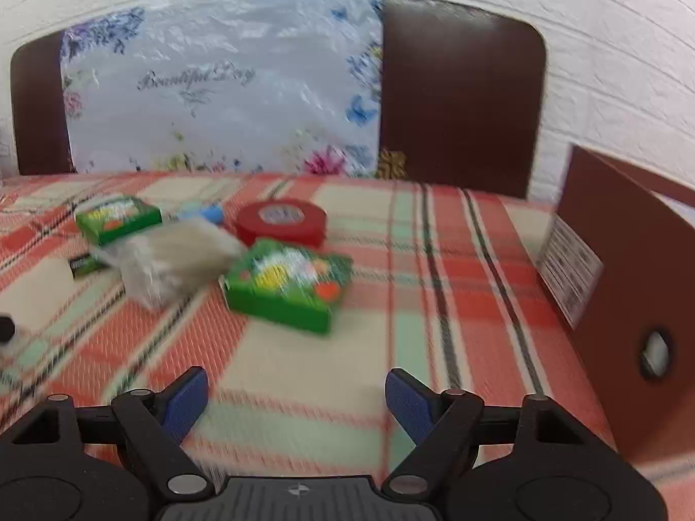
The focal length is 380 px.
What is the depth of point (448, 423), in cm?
7.5
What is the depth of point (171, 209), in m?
0.320
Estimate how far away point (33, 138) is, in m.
0.470
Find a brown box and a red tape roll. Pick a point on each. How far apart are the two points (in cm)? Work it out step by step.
Brown box: pixel (620, 258), depth ≈ 13.5 cm
Red tape roll: pixel (284, 220), depth ≈ 27.1 cm
Difference across the image ≈ 17.1 cm
Depth difference = 27.1 - 13.5 = 13.6 cm
Straight-line distance = sqrt(difference across the image^2 + depth difference^2) = sqrt(17.1^2 + 13.6^2) = 21.8 cm
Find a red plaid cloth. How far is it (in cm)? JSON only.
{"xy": [444, 300], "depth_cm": 21.4}
